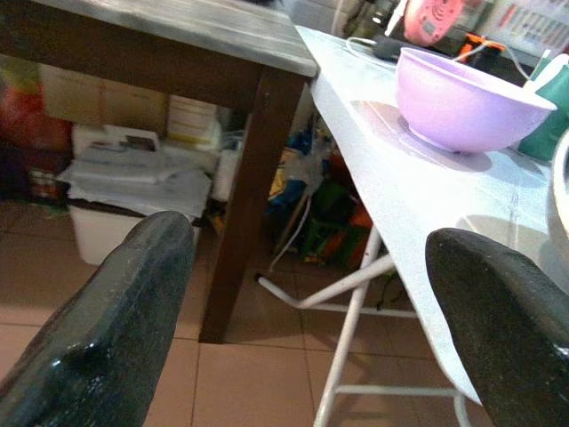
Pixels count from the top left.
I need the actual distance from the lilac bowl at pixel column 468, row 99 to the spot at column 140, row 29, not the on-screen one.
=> 374 mm
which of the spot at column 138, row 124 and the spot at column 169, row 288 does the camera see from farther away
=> the spot at column 138, row 124
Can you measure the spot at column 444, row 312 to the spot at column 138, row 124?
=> 1074 mm
